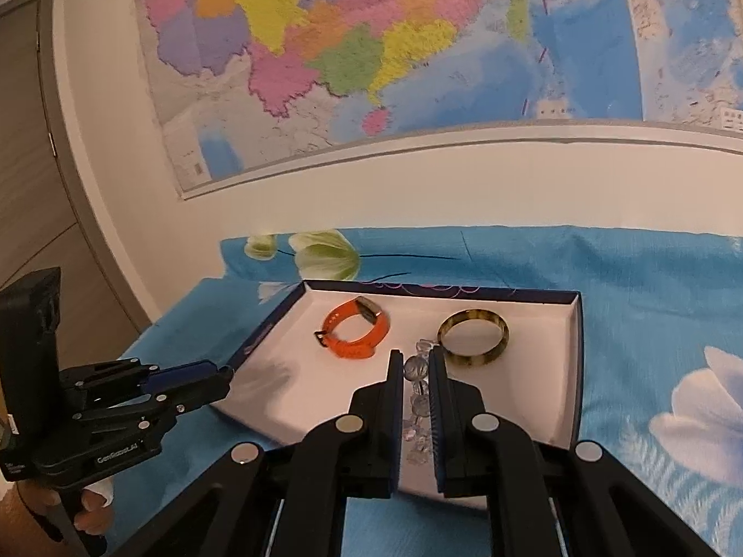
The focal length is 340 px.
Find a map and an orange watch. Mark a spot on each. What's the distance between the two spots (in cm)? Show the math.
Map: at (300, 27), depth ~ 29.6 cm
Orange watch: at (361, 348), depth ~ 28.5 cm
Gap in the image plane ~ 36.4 cm
Depth gap = 29.6 - 28.5 = 1.1 cm
Distance = sqrt(gap in the image plane**2 + depth gap**2) = sqrt(36.4**2 + 1.1**2) = 36.4 cm
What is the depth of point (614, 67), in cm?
21.6
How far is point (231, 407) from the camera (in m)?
0.268
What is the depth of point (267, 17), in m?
0.296
